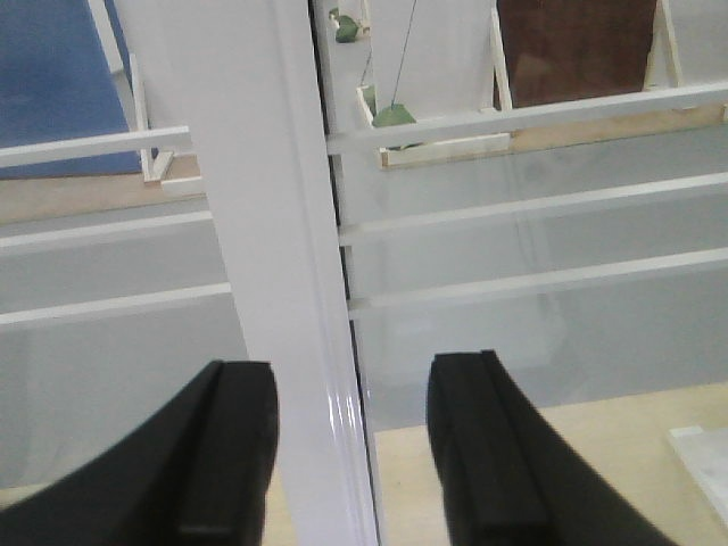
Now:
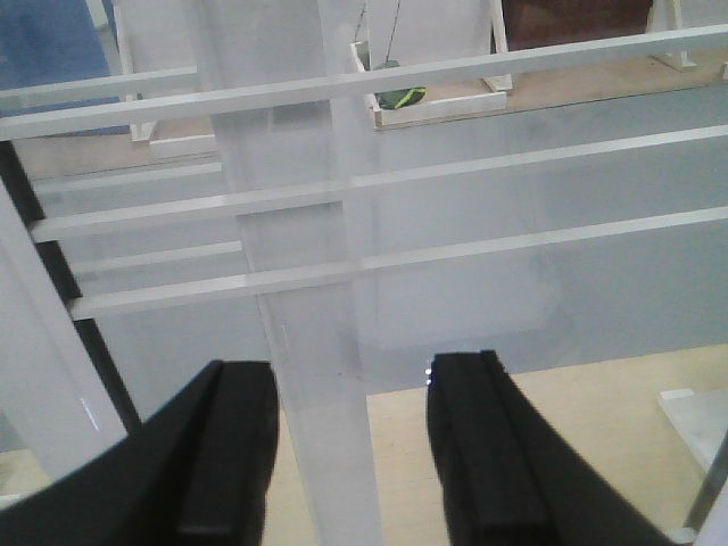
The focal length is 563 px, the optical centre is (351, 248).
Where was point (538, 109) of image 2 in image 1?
[541, 153]
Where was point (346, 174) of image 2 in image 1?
[354, 214]
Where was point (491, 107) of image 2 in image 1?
[495, 148]
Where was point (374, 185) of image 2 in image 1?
[382, 225]
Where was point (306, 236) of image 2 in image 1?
[315, 274]
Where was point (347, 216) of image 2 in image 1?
[355, 255]
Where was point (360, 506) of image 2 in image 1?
out of view
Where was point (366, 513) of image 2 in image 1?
out of view
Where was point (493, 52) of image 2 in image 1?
[496, 99]
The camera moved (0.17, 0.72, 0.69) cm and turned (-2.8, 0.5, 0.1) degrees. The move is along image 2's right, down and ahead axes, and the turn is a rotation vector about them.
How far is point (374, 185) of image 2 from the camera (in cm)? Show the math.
Same point in image 1: (382, 225)
Lens distortion: small
With the camera's turn undone = (382, 225) rotated by (2.8, -0.5, -0.1) degrees = (377, 197)
Disparity in y = 197 - 185 = 12 px
Pixels from centre = 197 - 248 = -51 px
Depth = (focal length * move down - pixels from centre * move ahead) / disparity = (563 * 0.72 - (-51) * 0.69) / 12 = (405.36 - (-35.19)) / 12 = 440.55 / 12 = 36.7 cm
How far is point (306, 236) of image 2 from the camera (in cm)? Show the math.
Same point in image 1: (315, 274)
Lens distortion: small
With the camera's turn undone = (315, 274) rotated by (2.8, -0.5, -0.1) degrees = (310, 247)
Disparity in y = 247 - 236 = 11 px
Pixels from centre = 247 - 248 = -1 px
Depth = (focal length * move down - pixels from centre * move ahead) / disparity = (563 * 0.72 - (-1) * 0.69) / 11 = (405.36 - (-0.69)) / 11 = 406.05 / 11 = 36.9 cm
